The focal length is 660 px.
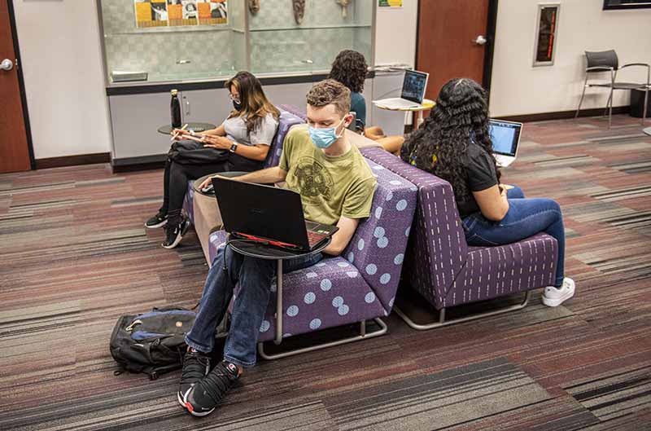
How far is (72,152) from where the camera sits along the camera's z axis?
591cm

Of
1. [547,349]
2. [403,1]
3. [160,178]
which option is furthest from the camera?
[403,1]

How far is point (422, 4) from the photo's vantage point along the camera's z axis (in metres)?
6.91

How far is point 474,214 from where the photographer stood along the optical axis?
3.07m

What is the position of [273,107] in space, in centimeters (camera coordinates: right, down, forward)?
(-32, -68, 414)

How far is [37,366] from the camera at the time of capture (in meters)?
2.90

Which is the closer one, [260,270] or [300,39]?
[260,270]

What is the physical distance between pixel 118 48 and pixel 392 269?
12.1 feet

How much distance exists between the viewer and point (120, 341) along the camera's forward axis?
2.86m

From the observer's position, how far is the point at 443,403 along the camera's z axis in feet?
8.63

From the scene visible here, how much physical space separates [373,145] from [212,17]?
306cm

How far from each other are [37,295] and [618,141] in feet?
19.1

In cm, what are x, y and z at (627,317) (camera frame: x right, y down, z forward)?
(151, 51, 330)

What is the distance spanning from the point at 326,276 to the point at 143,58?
3.65 m

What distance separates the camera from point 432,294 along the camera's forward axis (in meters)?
3.05

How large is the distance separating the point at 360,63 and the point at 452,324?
78.0 inches

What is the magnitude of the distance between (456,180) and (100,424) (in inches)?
69.9

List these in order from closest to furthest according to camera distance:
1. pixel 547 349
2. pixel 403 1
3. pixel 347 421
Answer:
1. pixel 347 421
2. pixel 547 349
3. pixel 403 1

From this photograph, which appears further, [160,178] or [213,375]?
[160,178]

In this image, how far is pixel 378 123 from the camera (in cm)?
655

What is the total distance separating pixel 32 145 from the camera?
5.76 meters

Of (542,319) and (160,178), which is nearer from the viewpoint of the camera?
(542,319)

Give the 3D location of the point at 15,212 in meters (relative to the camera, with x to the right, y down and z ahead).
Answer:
(-2.24, -0.02, 4.78)
